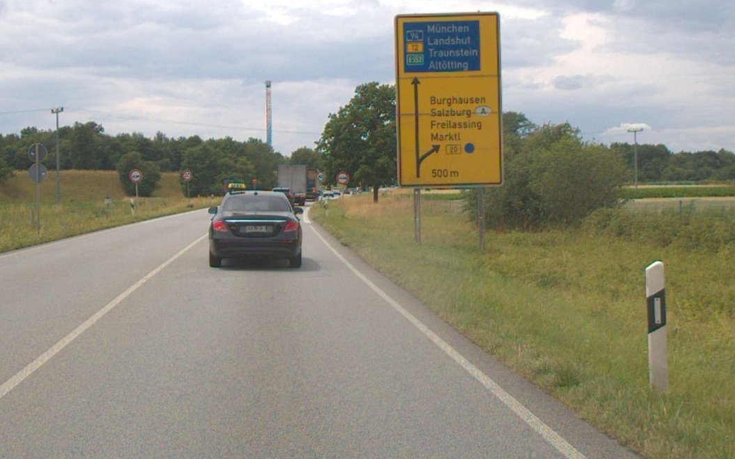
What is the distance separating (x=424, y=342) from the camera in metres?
11.7

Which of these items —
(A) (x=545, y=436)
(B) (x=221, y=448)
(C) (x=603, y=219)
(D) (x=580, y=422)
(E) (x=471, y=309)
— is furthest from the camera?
(C) (x=603, y=219)

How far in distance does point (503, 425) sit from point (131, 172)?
197 ft

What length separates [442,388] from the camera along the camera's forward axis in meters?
9.11

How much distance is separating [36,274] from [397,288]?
267 inches

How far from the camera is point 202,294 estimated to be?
1679cm

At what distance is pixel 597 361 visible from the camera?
32.1 feet

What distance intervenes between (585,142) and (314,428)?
31430mm

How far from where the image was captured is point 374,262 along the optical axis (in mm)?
23297

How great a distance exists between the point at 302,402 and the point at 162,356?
252cm

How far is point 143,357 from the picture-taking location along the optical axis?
1037cm

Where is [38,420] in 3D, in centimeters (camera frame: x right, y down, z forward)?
(-219, 122, 743)

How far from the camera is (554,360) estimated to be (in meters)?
9.50

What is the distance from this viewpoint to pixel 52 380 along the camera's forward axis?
30.1 feet

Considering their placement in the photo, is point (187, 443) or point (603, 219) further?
point (603, 219)

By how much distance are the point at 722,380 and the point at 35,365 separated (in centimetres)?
597

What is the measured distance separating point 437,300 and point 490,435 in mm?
7791

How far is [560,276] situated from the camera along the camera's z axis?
20.6 m

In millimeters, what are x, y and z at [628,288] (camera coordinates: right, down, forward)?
(4150, 892, 18481)

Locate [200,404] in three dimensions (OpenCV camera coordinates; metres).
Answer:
(-1.21, 1.20, 8.13)

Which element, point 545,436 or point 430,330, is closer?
point 545,436

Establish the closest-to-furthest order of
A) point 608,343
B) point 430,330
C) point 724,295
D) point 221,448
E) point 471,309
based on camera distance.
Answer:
point 221,448 → point 608,343 → point 430,330 → point 471,309 → point 724,295

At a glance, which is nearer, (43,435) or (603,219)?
(43,435)
